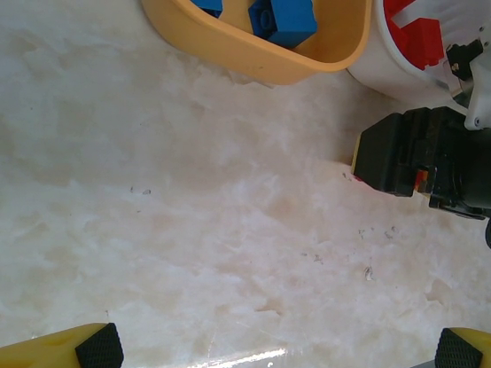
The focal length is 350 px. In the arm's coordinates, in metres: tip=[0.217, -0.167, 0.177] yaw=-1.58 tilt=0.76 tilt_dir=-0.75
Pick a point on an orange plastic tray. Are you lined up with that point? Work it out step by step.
Orange plastic tray: at (264, 64)
Spot straight below the gripper: (146, 281)
Error right in the image ≈ 0.064 m
Error up in the image ≈ 0.150 m
Image right, in the arm's axes = (cos(yaw), sin(yaw)) = (cos(-1.58), sin(-1.58)) = (-0.009, -1.000)
Image up, in the arm's axes = (-sin(yaw), cos(yaw)) = (1.000, -0.009)
Move = error right × image right + error up × image up = 0.064 × (-0.009, -1.000) + 0.150 × (1.000, -0.009) = (0.149, -0.065) m
Target = tip + move = (0.217, -0.167) + (0.149, -0.065) = (0.366, -0.232) m
Distance to move = √(0.149² + (-0.065)²) = 0.163 m
Lined up (within 0.02 m)? 0.163 ≥ 0.02, so no
